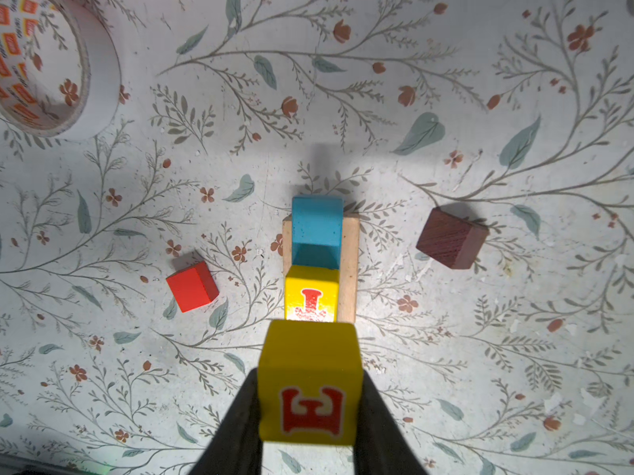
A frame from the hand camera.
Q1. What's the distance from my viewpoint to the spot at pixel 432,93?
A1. Somewhere near 17.1 cm.

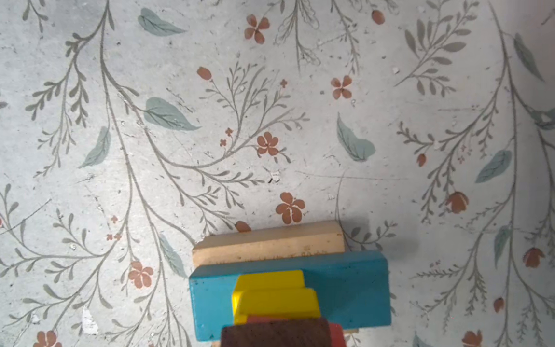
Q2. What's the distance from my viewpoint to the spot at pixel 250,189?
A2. Somewhere near 18.5 cm.

